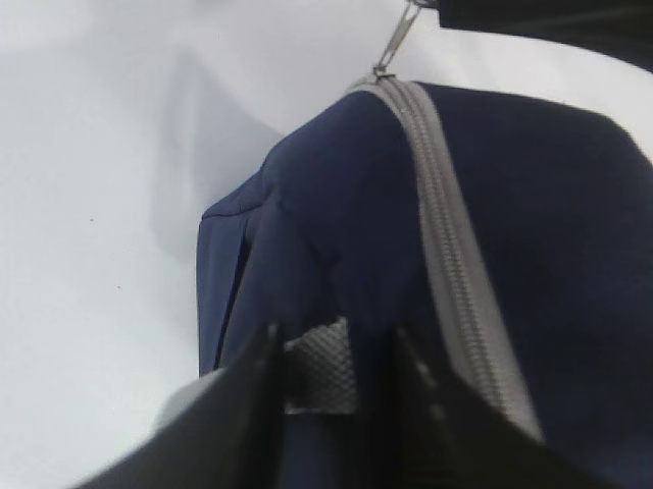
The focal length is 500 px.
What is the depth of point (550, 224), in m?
0.122
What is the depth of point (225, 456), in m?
0.067
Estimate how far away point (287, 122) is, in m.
0.294
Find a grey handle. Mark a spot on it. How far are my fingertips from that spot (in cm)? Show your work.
Where the fingertips would meet: pixel (338, 376), depth ≈ 12.0 cm
Grey handle: pixel (321, 378), depth ≈ 10.0 cm
Ahead = object depth - fingertip depth = 10.0 - 12.0 = -2.0 cm
Right of the fingertips ≈ -0.4 cm
Down from the fingertips ≈ -0.6 cm
Total distance = sqrt(ahead^2 + right^2 + down^2) = sqrt((-2.0)^2 + (-0.4)^2 + (-0.6)^2) = 2.1 cm
